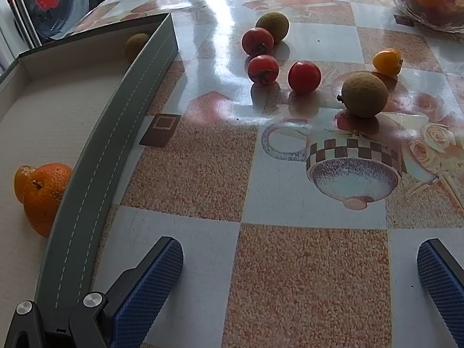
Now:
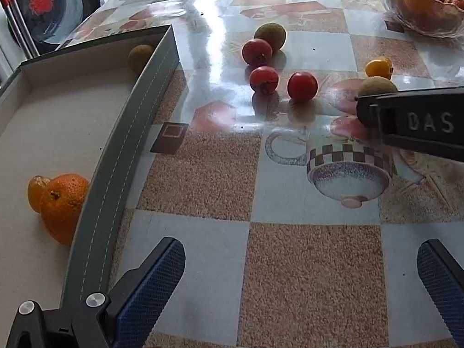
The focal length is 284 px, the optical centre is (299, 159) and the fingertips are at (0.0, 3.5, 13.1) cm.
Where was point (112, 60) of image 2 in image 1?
[110, 51]
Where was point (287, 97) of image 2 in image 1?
[288, 89]
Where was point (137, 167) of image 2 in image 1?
[127, 161]
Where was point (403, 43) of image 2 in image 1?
[413, 37]
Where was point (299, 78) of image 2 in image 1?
[301, 67]
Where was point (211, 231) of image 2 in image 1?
[197, 232]
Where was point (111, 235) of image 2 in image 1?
[94, 231]
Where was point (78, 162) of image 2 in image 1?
[68, 153]
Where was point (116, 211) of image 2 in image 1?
[101, 206]
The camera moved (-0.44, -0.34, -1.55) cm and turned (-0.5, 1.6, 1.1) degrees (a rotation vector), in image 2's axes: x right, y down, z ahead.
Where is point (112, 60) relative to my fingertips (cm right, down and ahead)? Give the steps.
Same point in image 1: (110, 51)
Lens distortion: too large to triangulate
Depth by eye ≈ 20.6 cm
Right of the camera ≈ -16.9 cm
Down from the camera ≈ -9.0 cm
Offset = (right, down, depth) - fingertips = (-16.9, -9.0, 20.6) - (0.0, 3.5, 13.1) = (-16.9, -12.5, 7.5) cm
Between the fingers? no
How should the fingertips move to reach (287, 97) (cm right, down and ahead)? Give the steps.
Same point in image 1: (288, 89)
Lens distortion: too large to triangulate
Depth by eye ≈ 19.3 cm
Right of the camera = (x - centre x) × depth / focal length = (287 - 299) × 19.3 / 284 = -0.8 cm
Down from the camera = (y - centre y) × depth / focal length = (97 - 159) × 19.3 / 284 = -4.2 cm
Offset = (right, down, depth) - fingertips = (-0.8, -4.2, 19.3) - (0.0, 3.5, 13.1) = (-0.8, -7.7, 6.2) cm
Between the fingers? no
